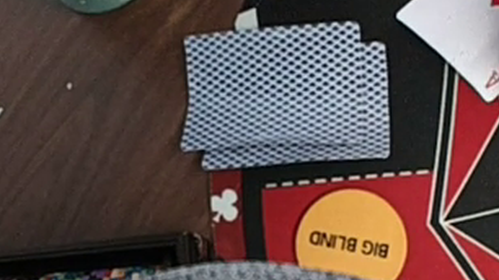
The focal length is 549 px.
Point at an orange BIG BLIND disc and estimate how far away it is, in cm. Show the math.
Location: (351, 235)
Endpoints: (301, 221), (407, 243)
Apparent size = √((407 - 301)² + (243 - 221)²) = 108 px
Actual size ≈ 4.7 cm
Depth = focal length · actual size / apparent size = 549 · 4.7 / 108 = 23.9 cm
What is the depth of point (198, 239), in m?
0.241
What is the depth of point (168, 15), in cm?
28.1
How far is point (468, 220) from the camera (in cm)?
22.1
